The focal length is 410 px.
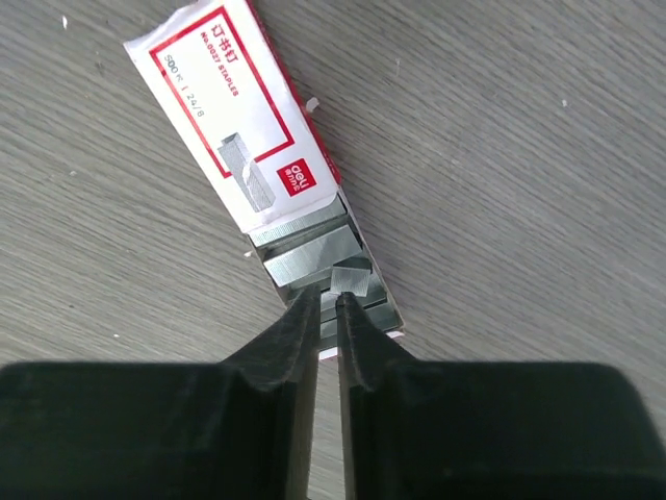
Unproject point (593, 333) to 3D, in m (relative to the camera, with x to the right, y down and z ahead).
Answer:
(0.110, 0.036, 0.171)

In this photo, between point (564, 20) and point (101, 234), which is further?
point (101, 234)

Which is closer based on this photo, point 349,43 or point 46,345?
point 349,43

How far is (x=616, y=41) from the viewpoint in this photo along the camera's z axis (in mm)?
122

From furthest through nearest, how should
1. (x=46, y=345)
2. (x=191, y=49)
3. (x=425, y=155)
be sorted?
(x=46, y=345) > (x=425, y=155) > (x=191, y=49)

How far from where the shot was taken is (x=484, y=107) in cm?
13.2

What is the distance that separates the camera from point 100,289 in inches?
6.75

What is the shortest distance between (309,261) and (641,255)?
0.414 feet

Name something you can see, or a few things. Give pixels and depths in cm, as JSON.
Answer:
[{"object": "staple box", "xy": [224, 115], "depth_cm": 12.5}, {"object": "short staple strip", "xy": [351, 280], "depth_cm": 15.3}]

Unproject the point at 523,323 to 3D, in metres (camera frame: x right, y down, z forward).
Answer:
(0.080, 0.031, 0.170)

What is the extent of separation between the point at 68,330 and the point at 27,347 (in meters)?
0.03

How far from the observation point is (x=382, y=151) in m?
0.14

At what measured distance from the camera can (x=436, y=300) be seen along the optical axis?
167 millimetres

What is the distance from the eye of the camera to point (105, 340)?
18.5 cm

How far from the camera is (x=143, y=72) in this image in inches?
4.76

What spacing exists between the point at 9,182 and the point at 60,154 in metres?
0.03

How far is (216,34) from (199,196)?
57 mm

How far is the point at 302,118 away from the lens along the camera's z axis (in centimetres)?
12.5
